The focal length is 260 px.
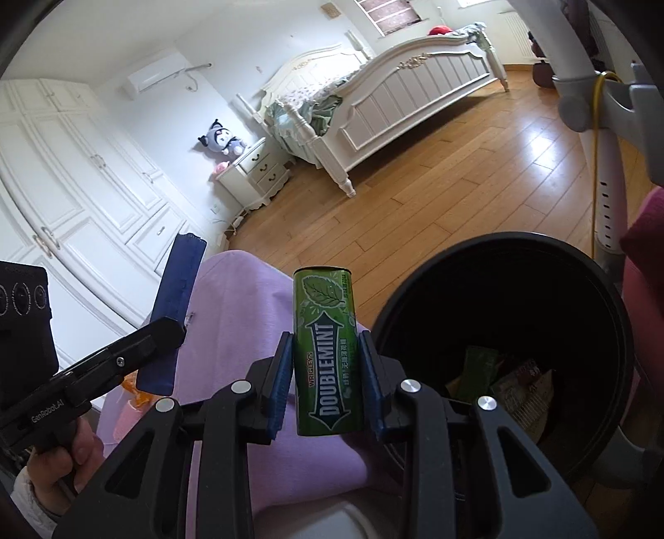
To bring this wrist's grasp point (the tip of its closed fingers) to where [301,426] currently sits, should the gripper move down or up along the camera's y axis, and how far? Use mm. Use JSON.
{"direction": "down", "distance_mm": 26}

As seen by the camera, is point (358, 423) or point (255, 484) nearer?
point (358, 423)

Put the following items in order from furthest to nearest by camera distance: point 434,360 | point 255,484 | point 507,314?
point 434,360 → point 507,314 → point 255,484

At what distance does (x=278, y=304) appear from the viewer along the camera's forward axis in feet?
0.757

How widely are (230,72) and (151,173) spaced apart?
189.1cm

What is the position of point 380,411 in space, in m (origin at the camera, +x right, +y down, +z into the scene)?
(0.017, 0.042, 0.071)

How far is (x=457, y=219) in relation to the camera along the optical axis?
0.891 meters

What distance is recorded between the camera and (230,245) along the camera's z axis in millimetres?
2468

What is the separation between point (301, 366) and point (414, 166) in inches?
60.44

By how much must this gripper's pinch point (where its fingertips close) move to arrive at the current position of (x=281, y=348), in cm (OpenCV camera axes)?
(-2.0, -0.6, -2.5)

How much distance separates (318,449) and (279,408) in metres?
0.118

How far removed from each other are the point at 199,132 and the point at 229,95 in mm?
739

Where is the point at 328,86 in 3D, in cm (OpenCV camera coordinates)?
(2.1, -117.0, 124.1)

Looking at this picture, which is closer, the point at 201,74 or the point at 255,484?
the point at 255,484

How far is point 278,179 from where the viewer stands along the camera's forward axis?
2689 mm

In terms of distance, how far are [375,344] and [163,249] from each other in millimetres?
1587

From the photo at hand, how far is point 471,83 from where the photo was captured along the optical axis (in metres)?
1.308

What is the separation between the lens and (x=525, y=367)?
317 mm

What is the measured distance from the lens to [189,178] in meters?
2.349

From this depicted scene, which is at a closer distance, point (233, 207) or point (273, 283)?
point (273, 283)

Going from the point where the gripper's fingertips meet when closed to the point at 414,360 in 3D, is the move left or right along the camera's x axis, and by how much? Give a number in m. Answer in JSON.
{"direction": "right", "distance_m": 0.116}

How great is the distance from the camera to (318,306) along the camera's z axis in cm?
11.7

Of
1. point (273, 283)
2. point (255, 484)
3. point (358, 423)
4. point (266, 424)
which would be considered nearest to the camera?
point (266, 424)

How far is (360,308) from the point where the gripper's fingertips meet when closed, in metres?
0.795

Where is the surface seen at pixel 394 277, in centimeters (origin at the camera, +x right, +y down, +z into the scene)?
(25.0, 0.3, 91.1)

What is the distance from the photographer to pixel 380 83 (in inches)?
48.21

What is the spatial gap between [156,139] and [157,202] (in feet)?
3.629
